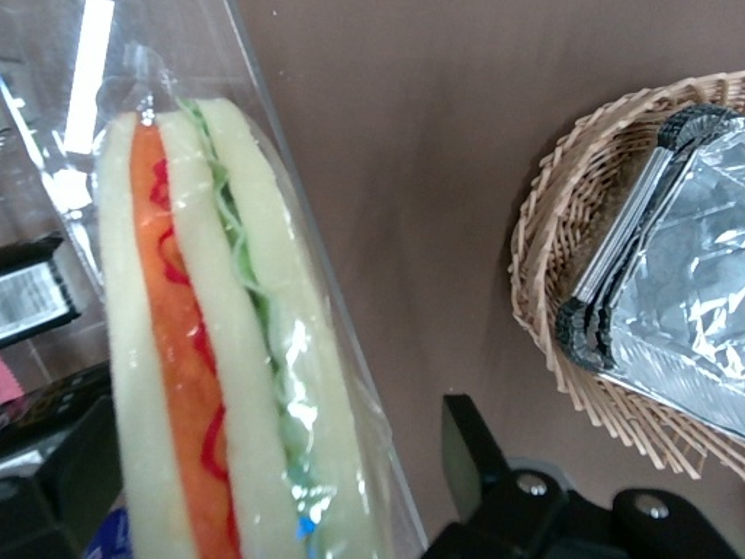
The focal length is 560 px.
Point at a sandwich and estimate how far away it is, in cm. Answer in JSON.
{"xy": [247, 460], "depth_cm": 11.9}
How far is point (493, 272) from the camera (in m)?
0.371
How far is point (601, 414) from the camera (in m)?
0.332
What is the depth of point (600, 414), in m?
0.332
